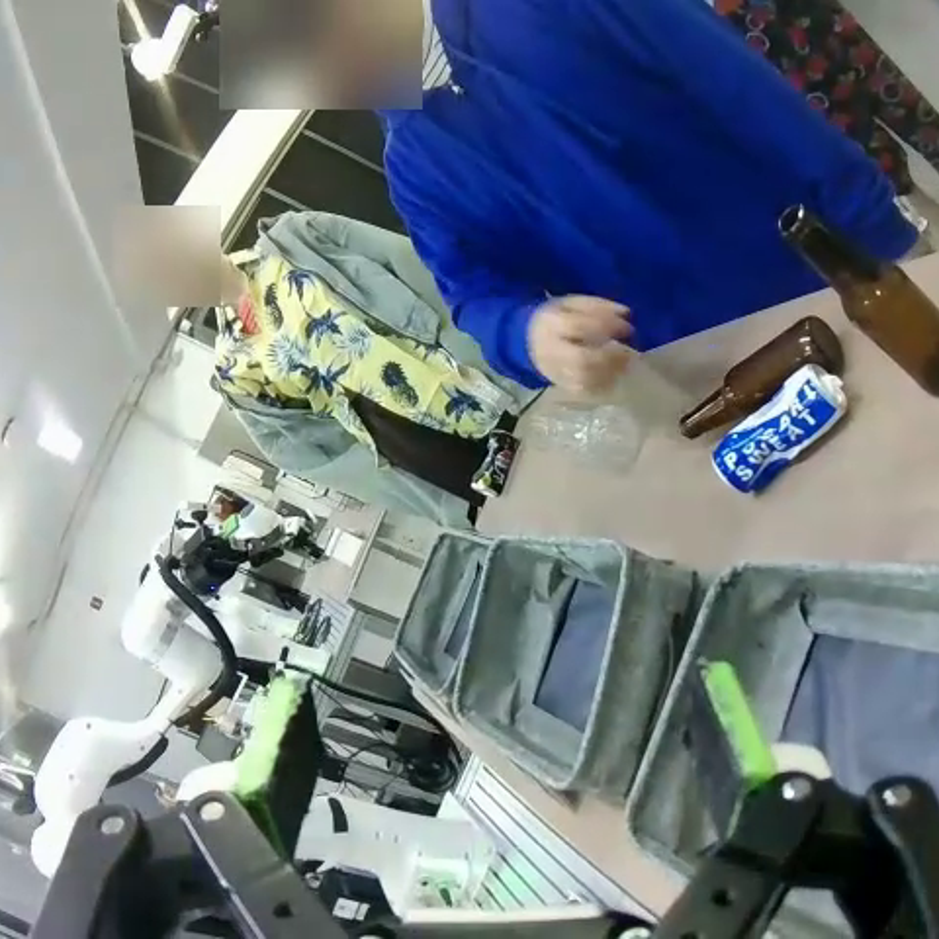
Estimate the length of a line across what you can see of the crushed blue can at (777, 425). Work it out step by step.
Real span: about 5.1 cm
Endpoints: (761, 407), (801, 451)
Span in the image = sqrt((801 - 761)^2 + (451 - 407)^2) = 59 px
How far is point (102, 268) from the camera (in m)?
3.690
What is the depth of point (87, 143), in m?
2.851
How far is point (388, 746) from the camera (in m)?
2.700
